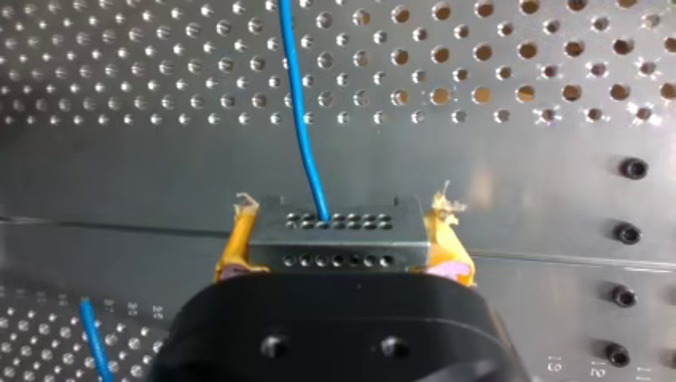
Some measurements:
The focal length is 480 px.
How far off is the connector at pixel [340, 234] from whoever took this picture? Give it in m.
0.111

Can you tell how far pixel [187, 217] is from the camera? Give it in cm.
29.7

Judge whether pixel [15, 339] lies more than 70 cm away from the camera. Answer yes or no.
No

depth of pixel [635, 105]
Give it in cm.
21.6

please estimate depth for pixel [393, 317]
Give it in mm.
76

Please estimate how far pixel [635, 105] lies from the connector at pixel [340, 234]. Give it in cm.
17.7

